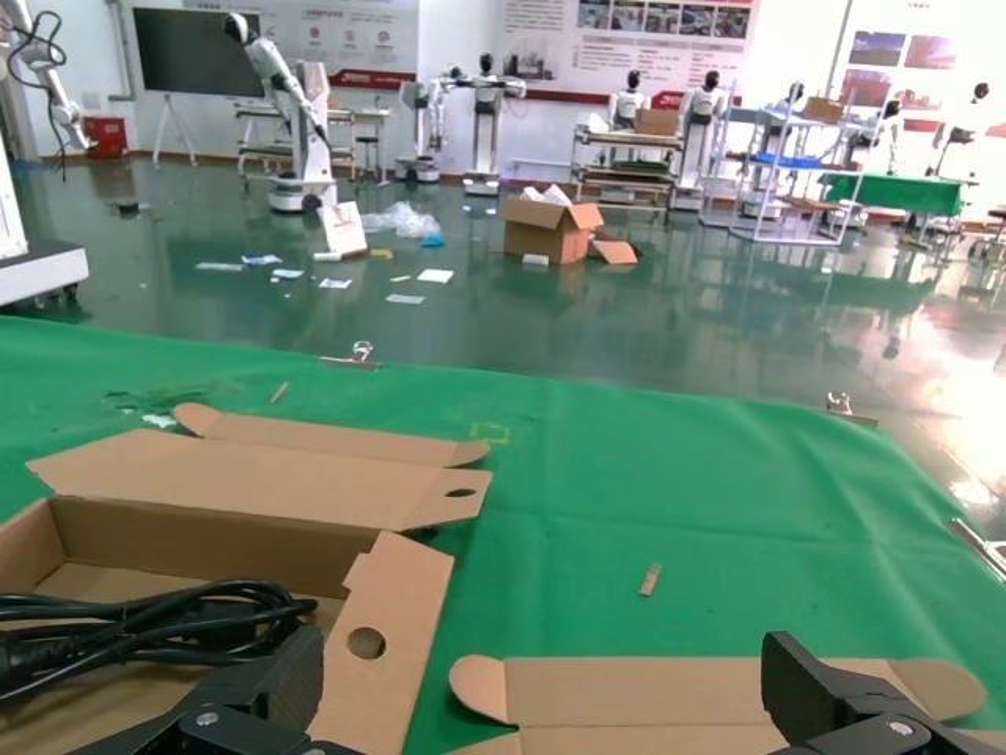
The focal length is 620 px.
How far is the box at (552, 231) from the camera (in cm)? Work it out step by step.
Actual span ≈ 58.5 cm
Edge pixels: (505, 227), (588, 235)
Span in the image = √((588 − 505)² + (235 − 227)²) = 83 px
Distance = focal length × actual span ÷ span in the image = 620 × 58.5 ÷ 83 = 437.0 cm
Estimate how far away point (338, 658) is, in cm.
29.2
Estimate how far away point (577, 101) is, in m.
5.854
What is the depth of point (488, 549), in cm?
46.9
